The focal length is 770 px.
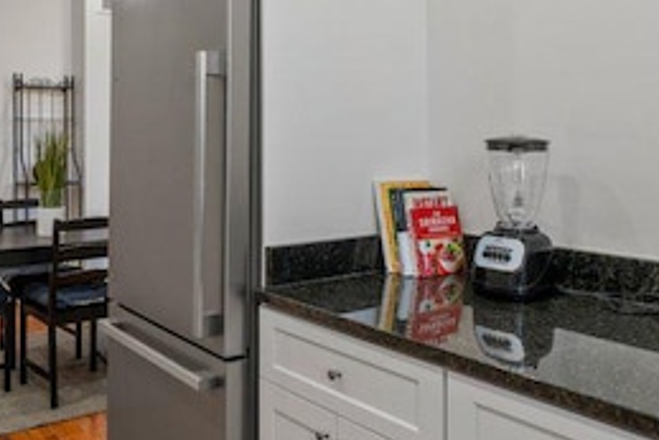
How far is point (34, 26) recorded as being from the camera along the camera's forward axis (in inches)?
220

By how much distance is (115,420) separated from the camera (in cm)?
258

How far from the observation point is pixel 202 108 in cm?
190

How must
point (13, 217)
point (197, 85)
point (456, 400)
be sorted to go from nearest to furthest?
point (456, 400) → point (197, 85) → point (13, 217)

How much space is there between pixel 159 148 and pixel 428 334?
0.98 meters

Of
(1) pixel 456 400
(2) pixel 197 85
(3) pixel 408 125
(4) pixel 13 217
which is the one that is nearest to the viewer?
(1) pixel 456 400

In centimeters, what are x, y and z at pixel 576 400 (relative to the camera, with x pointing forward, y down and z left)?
(125, 27, -38)

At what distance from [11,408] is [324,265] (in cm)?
228

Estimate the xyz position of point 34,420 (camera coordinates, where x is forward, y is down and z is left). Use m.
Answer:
(3.53, 0.90, 1.35)

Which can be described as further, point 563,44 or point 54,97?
point 54,97

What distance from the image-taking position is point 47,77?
569 centimetres

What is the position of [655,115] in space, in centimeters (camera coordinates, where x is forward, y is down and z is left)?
(179, -25, -75)

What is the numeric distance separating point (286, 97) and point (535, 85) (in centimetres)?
67

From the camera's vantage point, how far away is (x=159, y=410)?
7.53 feet

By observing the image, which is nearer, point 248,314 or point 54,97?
point 248,314

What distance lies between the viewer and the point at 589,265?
1950mm

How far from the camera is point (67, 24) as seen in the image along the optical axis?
574cm

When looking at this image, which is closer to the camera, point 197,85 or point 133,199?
point 197,85

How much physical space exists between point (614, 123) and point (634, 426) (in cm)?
91

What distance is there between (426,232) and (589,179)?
46cm

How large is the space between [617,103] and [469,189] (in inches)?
20.3

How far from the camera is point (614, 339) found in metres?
1.54

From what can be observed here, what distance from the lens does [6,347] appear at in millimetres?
3830
